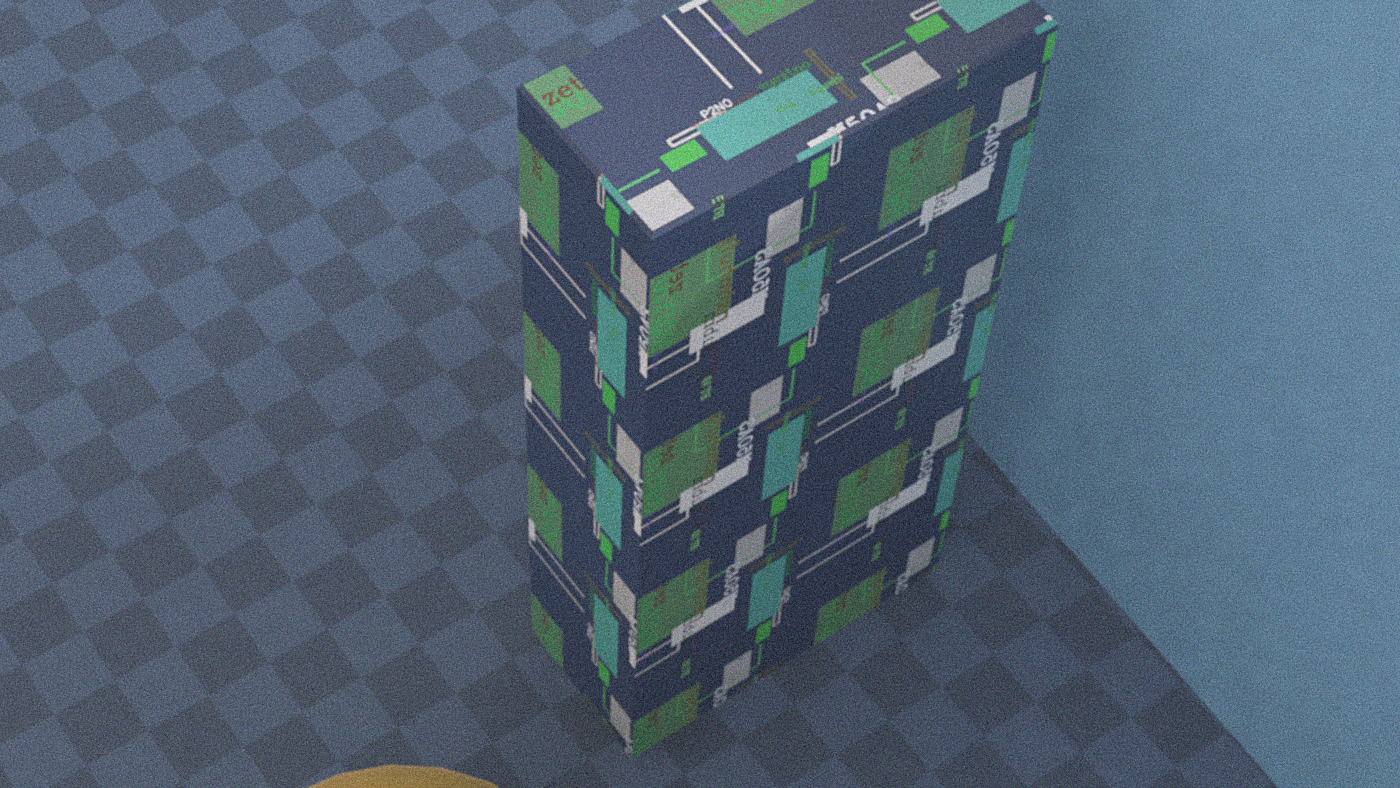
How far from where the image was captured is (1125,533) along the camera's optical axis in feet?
1.830

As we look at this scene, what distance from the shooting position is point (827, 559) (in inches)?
21.10

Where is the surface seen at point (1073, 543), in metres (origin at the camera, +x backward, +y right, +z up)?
(-0.581, 0.086, -0.034)

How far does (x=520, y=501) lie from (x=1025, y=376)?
0.119 m

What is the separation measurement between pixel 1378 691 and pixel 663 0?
0.927ft

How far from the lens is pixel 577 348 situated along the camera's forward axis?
45.4 centimetres

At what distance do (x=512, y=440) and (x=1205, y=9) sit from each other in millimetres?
215

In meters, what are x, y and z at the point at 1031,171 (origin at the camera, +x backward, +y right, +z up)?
(-0.522, 0.068, 0.046)

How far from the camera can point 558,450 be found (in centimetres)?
49.0

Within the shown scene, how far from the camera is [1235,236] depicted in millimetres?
470

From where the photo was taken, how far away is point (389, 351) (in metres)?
0.609

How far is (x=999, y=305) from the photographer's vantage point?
1.837 feet

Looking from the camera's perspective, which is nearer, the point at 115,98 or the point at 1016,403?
the point at 1016,403

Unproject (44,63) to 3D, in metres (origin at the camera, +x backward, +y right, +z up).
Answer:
(-0.657, -0.170, 0.086)

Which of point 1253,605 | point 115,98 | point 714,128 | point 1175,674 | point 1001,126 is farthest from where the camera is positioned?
point 115,98

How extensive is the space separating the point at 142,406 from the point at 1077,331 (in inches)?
8.66

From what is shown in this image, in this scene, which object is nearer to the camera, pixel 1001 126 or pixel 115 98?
pixel 1001 126

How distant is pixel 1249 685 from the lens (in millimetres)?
541

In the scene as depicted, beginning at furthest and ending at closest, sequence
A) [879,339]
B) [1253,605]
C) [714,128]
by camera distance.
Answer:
1. [1253,605]
2. [879,339]
3. [714,128]

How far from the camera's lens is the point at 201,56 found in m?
0.661

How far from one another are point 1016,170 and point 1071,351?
89 millimetres

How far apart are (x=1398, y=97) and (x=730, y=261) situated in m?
0.112

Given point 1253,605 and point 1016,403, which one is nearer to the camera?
point 1253,605
